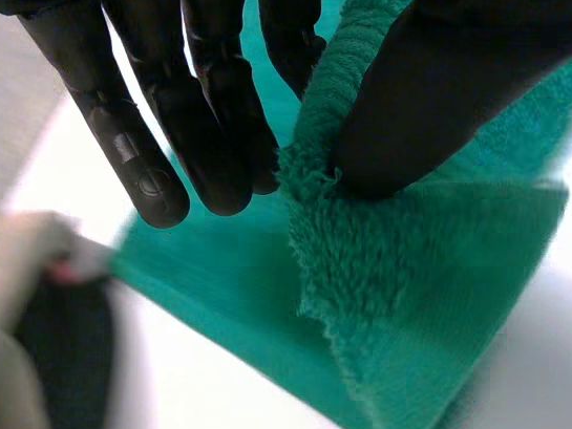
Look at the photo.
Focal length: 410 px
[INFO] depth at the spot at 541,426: 8 inches.
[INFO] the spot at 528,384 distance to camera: 9 inches.
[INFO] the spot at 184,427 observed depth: 11 inches.
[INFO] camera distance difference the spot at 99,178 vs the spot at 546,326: 8 inches.
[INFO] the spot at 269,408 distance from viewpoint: 11 inches.
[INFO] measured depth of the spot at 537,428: 8 inches.
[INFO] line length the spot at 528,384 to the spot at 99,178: 16 inches.
